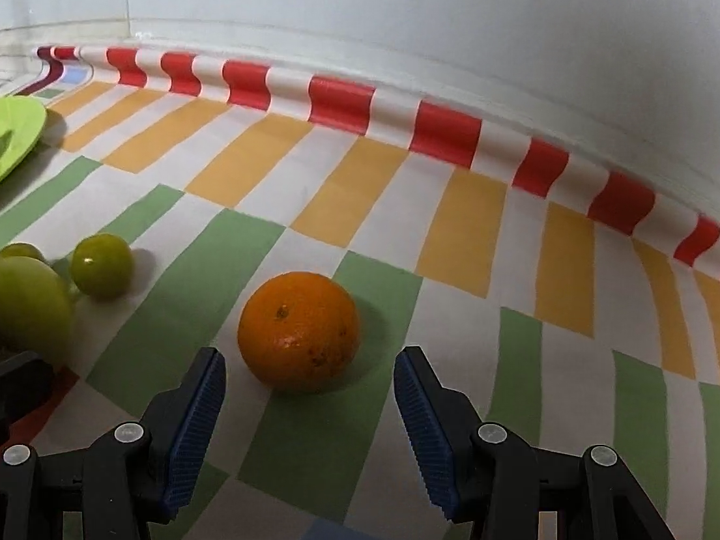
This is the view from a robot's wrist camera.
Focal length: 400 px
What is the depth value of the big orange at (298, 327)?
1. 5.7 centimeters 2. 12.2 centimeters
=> 2
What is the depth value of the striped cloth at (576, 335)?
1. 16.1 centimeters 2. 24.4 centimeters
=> 1
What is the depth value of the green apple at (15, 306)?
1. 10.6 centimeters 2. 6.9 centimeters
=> 1
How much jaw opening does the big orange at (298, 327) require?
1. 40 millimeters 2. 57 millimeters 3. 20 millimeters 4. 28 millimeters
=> 1
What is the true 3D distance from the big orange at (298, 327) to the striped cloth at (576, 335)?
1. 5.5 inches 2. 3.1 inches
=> 1
